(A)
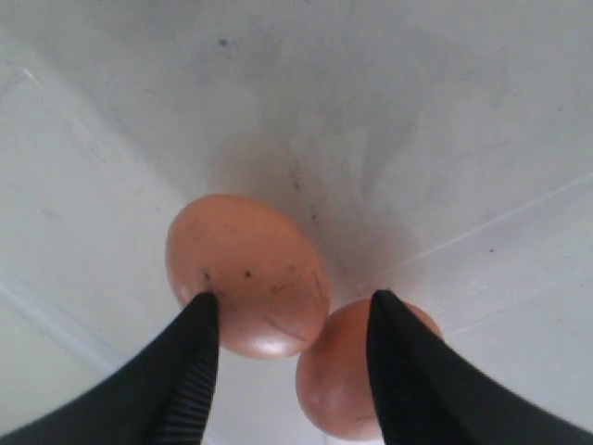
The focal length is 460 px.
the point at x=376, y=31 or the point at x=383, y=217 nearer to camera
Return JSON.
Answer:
{"result": "point at x=376, y=31"}
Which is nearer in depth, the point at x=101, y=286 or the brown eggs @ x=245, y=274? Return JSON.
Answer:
{"result": "brown eggs @ x=245, y=274"}
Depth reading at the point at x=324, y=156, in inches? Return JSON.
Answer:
{"result_in": 5.9}
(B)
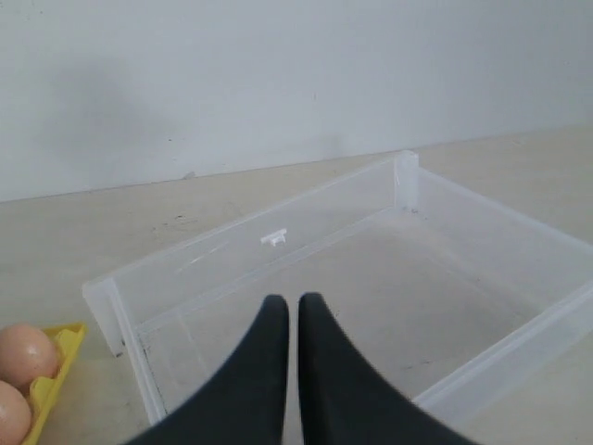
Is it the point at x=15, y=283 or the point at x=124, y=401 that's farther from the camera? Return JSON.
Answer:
{"result": "point at x=15, y=283"}
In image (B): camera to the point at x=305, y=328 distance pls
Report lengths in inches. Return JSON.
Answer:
{"result_in": 3.8}
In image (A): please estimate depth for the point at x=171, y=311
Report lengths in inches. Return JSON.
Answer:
{"result_in": 7.5}
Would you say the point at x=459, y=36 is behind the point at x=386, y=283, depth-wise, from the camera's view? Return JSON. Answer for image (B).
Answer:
{"result": true}
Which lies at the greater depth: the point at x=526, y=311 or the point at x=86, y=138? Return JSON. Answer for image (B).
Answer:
{"result": "point at x=86, y=138"}
